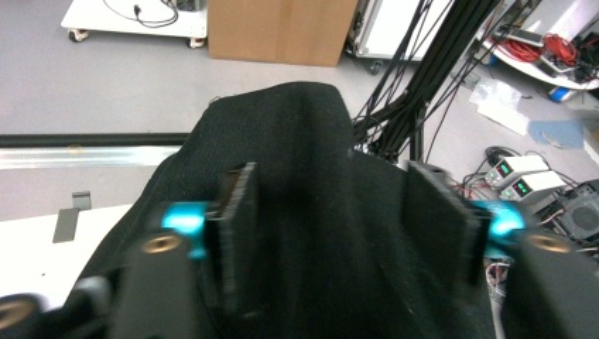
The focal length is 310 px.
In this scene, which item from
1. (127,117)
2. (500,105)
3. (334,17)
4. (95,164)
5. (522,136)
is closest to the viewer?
(95,164)

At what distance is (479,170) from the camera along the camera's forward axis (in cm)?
151.2

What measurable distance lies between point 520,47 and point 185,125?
7.489 ft

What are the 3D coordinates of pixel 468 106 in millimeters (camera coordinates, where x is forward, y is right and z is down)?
(1871, 1034, -382)

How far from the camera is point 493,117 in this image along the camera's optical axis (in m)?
1.83

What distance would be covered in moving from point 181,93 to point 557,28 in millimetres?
2498

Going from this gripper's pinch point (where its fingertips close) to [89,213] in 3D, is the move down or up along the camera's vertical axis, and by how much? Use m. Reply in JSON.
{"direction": "down", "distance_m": 0.050}

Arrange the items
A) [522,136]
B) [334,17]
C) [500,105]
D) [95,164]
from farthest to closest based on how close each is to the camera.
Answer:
1. [500,105]
2. [522,136]
3. [334,17]
4. [95,164]

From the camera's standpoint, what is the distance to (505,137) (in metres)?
1.74

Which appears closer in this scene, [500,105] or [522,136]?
[522,136]

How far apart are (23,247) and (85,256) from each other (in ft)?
0.22

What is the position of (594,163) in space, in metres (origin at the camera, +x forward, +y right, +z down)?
(1.746, 1.684, -0.034)

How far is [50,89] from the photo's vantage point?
1.32 m

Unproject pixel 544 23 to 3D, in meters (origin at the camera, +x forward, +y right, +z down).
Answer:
(2.135, 1.716, -1.020)

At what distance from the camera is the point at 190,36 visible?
1.62 m

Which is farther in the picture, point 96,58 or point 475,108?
point 475,108

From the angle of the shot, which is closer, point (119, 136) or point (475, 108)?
point (119, 136)

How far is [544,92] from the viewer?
2158 millimetres

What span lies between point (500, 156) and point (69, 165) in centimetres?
194.4

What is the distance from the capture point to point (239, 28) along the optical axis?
1574 millimetres

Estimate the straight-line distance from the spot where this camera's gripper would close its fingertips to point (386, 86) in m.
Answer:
1.29

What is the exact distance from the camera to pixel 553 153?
68.14 inches

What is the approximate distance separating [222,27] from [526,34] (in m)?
2.08

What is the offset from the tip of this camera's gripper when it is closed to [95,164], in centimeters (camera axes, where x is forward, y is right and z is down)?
(102.9, -77.2, -2.3)

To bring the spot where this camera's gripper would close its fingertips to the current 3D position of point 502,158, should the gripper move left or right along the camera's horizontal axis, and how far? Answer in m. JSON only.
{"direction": "right", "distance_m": 1.006}

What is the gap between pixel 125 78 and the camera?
1.44m

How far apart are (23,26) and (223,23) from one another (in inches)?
39.66
